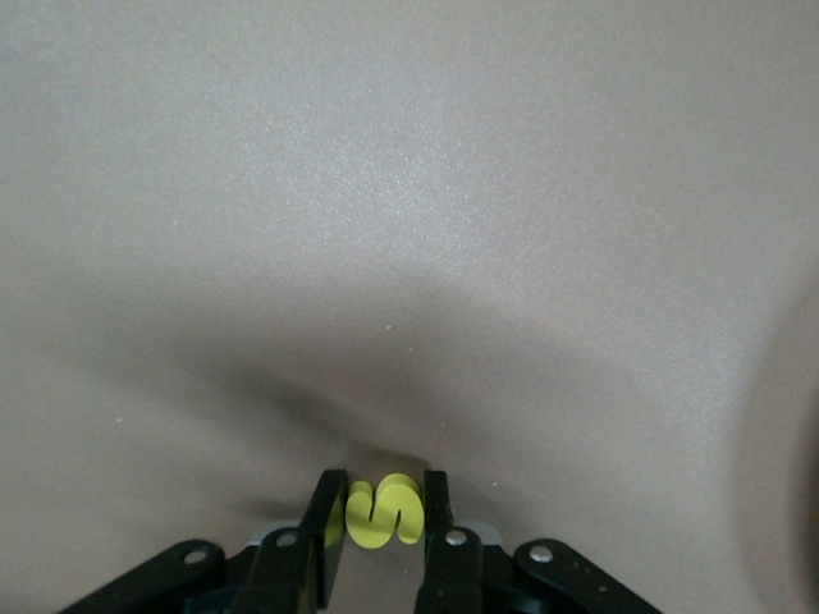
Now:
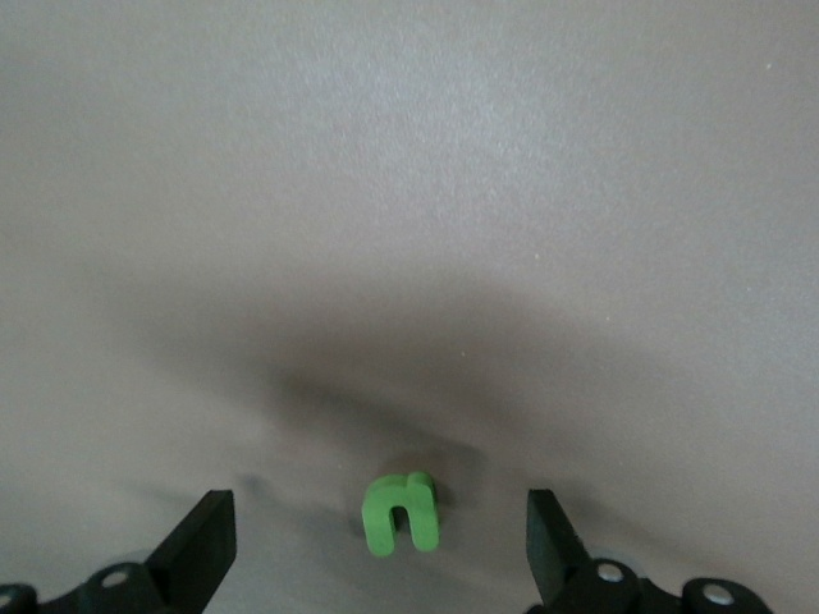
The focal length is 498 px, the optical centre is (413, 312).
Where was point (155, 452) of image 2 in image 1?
out of view
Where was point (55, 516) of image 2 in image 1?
out of view
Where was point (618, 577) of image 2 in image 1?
on the gripper
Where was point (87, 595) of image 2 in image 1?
on the gripper
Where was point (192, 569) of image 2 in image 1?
on the gripper
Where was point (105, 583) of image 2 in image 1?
on the gripper
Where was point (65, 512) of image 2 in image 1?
out of view
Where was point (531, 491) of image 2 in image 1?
on the gripper
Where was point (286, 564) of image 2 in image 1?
out of view
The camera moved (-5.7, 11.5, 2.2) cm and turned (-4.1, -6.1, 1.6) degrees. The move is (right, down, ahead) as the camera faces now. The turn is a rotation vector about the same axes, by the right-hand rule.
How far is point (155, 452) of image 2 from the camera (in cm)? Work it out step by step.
Same point in image 1: out of view, so can't triangulate
Estimated depth ≈ 16.2 cm
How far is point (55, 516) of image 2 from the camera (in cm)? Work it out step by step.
Same point in image 1: out of view, so can't triangulate
Estimated depth ≈ 16.7 cm
